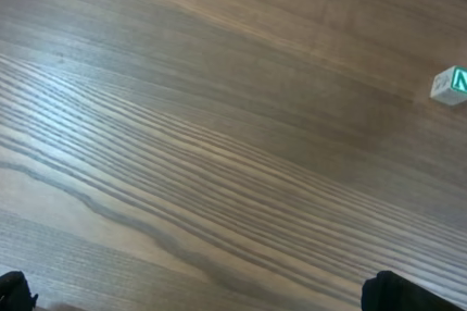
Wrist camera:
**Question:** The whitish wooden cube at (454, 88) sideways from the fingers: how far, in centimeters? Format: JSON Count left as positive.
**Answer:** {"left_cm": -27.7}

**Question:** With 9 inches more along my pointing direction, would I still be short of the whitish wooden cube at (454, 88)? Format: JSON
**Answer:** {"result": true}

